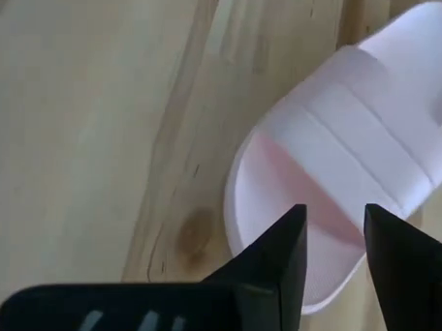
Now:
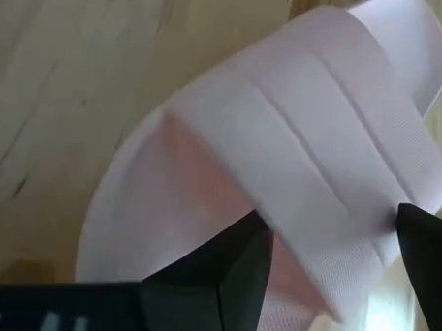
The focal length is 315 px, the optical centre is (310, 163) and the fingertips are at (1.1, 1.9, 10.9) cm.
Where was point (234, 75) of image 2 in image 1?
[294, 104]
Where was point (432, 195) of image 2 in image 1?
[439, 162]
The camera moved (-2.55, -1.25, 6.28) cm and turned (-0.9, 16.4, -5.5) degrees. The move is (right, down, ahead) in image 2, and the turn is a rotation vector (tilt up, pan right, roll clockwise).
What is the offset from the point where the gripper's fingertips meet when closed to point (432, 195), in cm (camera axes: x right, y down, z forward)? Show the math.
In image 1: (439, 162)
Lens distortion: small
Without the rotation = (439, 162) rotated by (0.9, -16.4, 5.5) degrees = (342, 165)
Shift in x = 342 - 432 = -90 px
Pixels from centre = 342 - 310 = 32 px
Depth = (focal length × move right - pixels from centre × move ahead) / shift = (315 × (-2.55) - 32 × 6.28) / (-90) = (-803.25 - 200.96) / (-90) = -1004.21 / (-90) = 11.2 cm
Right of the camera = (x - centre x) × depth / focal length = (432 - 310) × 11.2 / 315 = 4.3 cm
Down from the camera = (y - centre y) × depth / focal length = (195 - 163) × 11.2 / 315 = 1.1 cm
Offset = (right, down, depth) - fingertips = (4.3, 1.1, 11.2) - (1.1, 1.9, 10.9) = (3.2, -0.8, 0.3) cm
Between the fingers? maybe
